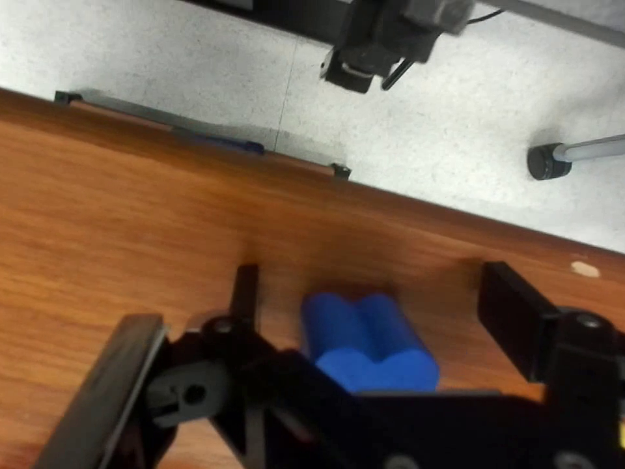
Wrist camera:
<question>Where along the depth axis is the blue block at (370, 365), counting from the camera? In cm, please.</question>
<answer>13.4 centimeters</answer>
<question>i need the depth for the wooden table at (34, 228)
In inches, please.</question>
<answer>5.8 inches</answer>
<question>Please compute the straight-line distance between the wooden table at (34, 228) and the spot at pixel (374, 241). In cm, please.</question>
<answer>10.8 centimeters</answer>
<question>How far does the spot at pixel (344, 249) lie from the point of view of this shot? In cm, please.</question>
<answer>15.7 centimeters</answer>
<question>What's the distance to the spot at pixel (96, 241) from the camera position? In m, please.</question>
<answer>0.150 meters</answer>
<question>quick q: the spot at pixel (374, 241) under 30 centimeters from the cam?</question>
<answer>Yes</answer>
